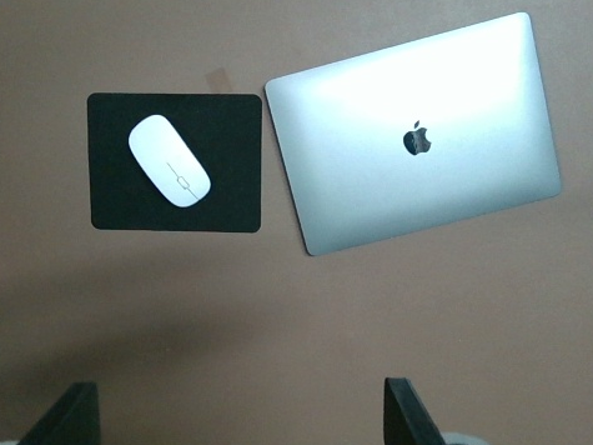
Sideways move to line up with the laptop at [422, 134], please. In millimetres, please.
178 mm right
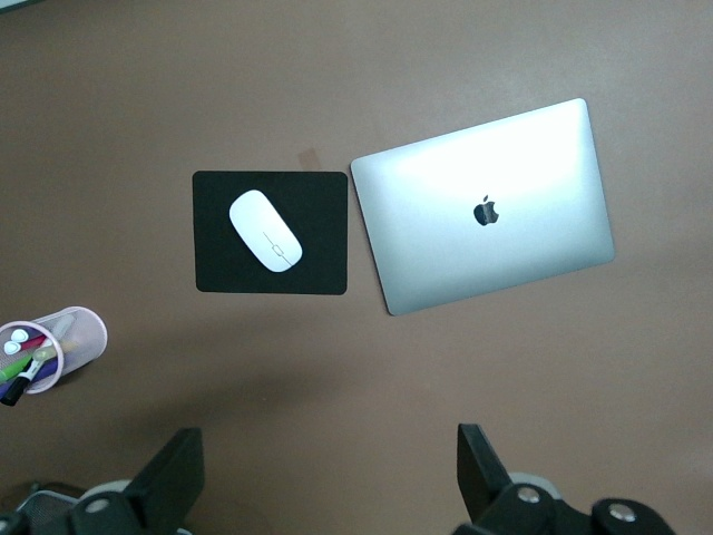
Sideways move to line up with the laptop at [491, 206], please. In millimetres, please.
178 mm right
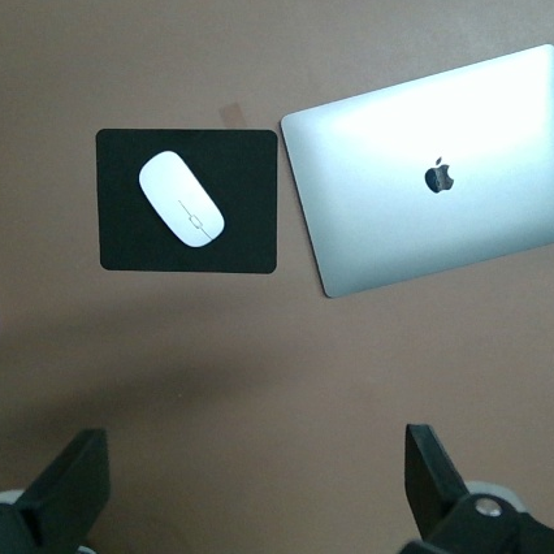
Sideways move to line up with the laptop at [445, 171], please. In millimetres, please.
178 mm right
